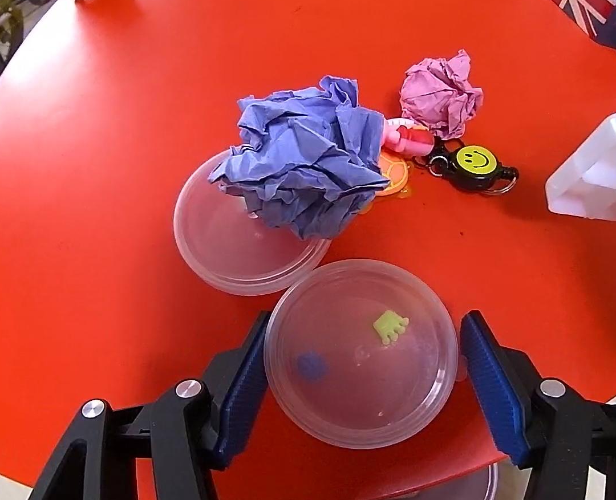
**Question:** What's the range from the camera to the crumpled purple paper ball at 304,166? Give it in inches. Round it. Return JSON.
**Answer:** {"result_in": 4}

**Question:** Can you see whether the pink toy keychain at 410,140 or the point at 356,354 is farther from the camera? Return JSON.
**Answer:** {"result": "pink toy keychain at 410,140"}

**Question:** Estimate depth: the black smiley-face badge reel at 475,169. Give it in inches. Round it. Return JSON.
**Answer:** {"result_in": 6}

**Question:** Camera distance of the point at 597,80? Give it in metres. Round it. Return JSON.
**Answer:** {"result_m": 0.20}

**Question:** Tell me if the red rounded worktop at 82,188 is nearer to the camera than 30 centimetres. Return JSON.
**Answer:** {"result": true}

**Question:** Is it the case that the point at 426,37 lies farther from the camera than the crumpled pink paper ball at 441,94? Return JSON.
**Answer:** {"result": true}

